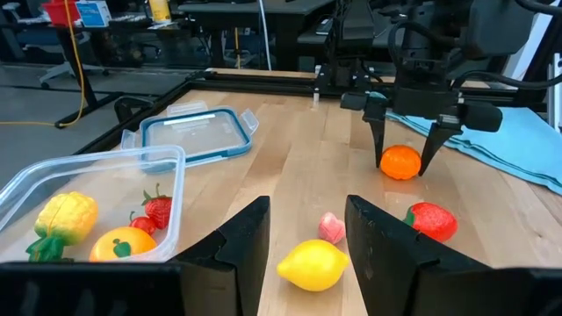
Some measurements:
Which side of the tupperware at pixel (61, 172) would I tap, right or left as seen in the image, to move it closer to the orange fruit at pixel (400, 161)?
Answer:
Left
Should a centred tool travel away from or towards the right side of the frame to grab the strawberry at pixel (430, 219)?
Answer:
Towards
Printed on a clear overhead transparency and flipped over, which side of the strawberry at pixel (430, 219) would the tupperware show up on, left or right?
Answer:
Right
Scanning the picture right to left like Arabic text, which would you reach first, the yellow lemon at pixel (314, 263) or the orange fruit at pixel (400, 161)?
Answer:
The orange fruit
